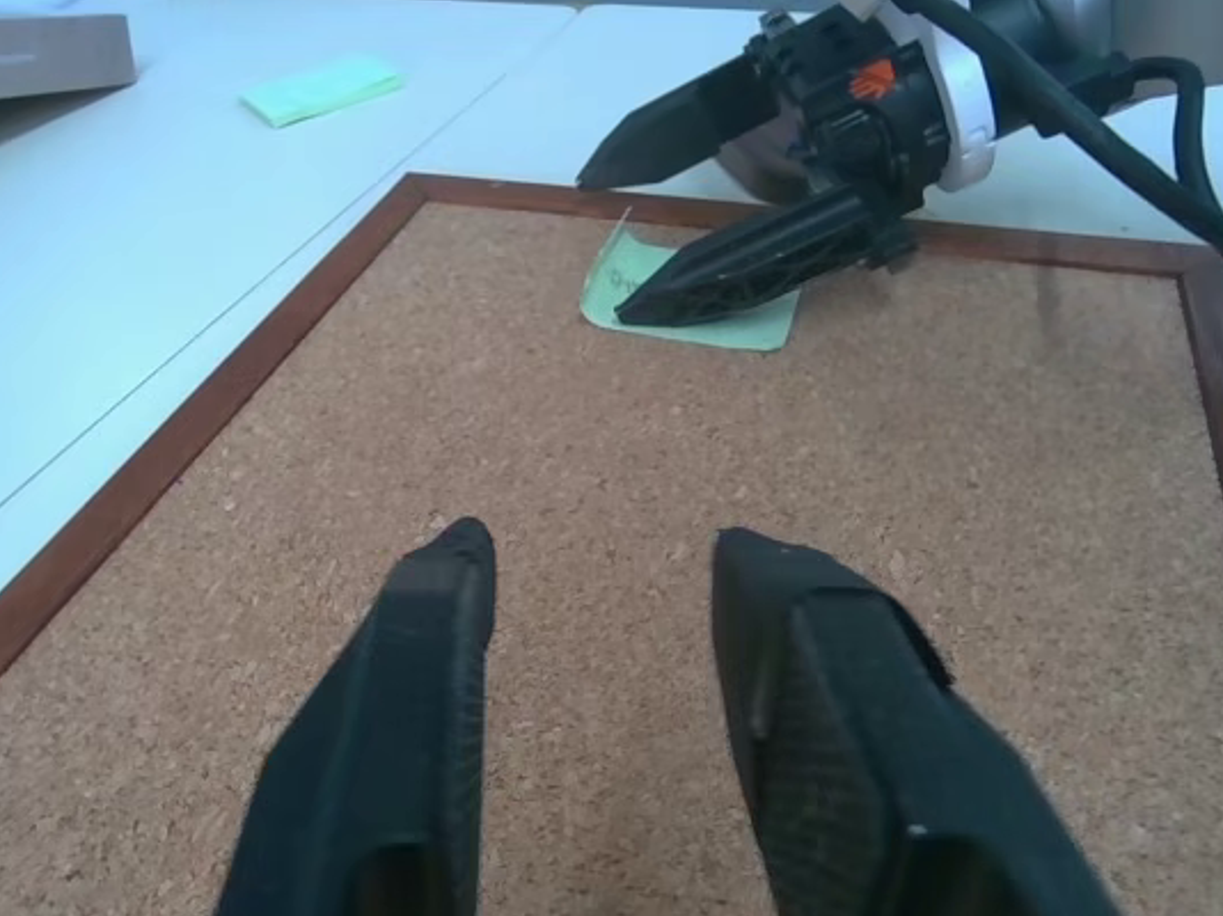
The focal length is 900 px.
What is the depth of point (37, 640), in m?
0.21
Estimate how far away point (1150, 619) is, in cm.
18.7
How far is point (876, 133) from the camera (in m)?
0.25
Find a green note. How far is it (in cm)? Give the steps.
Pixel: (349, 81)
Endpoints: (254, 112), (391, 66)
Apparent size = sqrt((391 - 254)**2 + (112 - 66)**2) = 145 px
Actual size ~ 8.1 cm
Distance = focal length * actual size / apparent size = 900 * 8.1 / 145 = 50.3 cm
